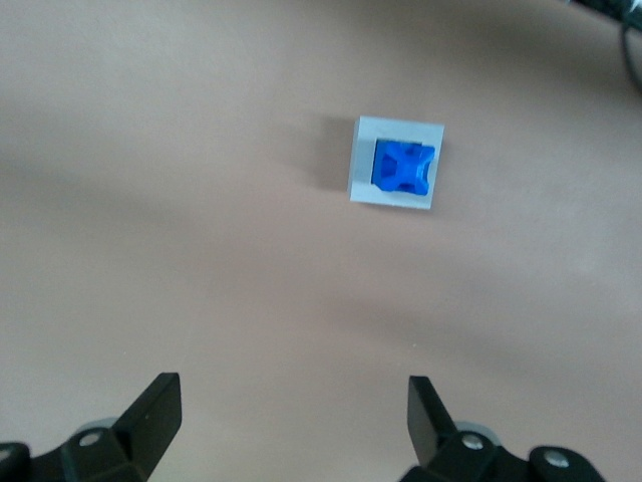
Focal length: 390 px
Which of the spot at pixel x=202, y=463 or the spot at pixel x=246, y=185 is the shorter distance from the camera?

The spot at pixel x=246, y=185

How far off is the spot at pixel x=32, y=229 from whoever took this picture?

Roughly 51 cm

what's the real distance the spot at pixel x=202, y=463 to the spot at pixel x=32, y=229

Roughly 42 cm

